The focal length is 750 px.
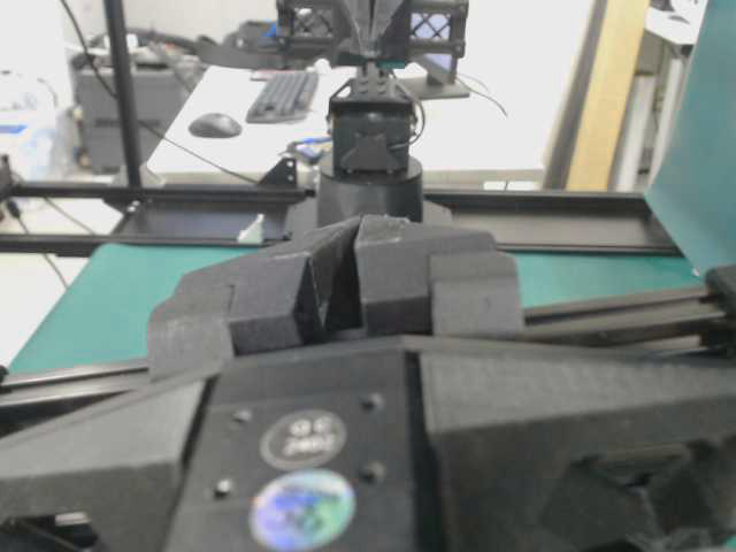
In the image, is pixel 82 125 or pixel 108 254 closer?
pixel 108 254

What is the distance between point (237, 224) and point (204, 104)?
58.9cm

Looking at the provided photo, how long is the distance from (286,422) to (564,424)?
0.03 m

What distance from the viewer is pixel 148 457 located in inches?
3.38

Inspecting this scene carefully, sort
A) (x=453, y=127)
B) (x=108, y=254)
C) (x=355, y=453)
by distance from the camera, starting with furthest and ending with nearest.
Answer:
(x=453, y=127), (x=108, y=254), (x=355, y=453)

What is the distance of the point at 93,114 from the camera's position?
85.46 inches

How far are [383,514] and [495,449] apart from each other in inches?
0.62

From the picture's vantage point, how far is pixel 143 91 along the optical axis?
187.8 cm

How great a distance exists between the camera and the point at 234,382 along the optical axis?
95 mm

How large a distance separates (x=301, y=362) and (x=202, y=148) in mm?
1041

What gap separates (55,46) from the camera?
2118 mm

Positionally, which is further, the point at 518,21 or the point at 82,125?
the point at 82,125

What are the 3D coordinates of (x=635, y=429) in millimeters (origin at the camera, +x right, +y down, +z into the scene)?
(31, 17, 86)

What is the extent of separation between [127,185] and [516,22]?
0.98m

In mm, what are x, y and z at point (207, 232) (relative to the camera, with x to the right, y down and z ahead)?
(-152, -52, 730)

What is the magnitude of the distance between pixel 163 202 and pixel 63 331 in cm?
24.0

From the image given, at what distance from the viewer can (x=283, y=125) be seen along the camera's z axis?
1.21 meters

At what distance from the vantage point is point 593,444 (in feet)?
0.28

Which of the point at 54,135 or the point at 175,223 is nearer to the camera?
the point at 175,223

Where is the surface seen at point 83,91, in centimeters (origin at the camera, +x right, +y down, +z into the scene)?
(-80.1, -55.8, 213.7)

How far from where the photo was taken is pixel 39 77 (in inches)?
82.55

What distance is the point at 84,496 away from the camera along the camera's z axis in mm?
87

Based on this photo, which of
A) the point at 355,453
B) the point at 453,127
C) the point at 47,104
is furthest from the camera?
the point at 47,104
